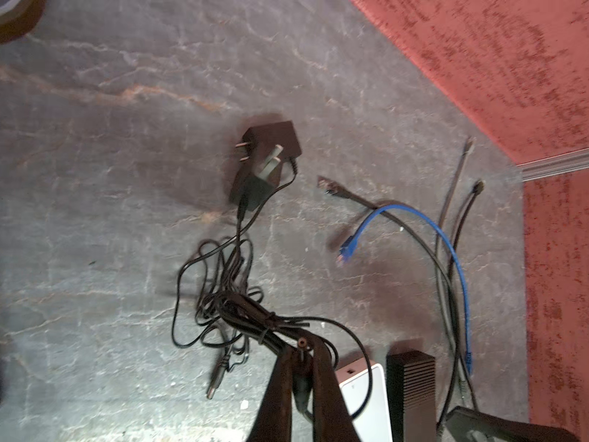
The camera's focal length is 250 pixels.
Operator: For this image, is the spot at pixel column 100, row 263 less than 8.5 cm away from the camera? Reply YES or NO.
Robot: NO
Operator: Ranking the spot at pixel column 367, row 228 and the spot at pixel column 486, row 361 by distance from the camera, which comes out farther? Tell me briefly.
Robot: The spot at pixel column 486, row 361 is farther.
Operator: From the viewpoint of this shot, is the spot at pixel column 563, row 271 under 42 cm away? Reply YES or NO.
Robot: NO
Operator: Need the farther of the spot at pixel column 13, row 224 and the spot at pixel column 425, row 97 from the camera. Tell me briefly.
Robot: The spot at pixel column 425, row 97, by depth.
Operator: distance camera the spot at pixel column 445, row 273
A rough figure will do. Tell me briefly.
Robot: Looks like 41 cm.
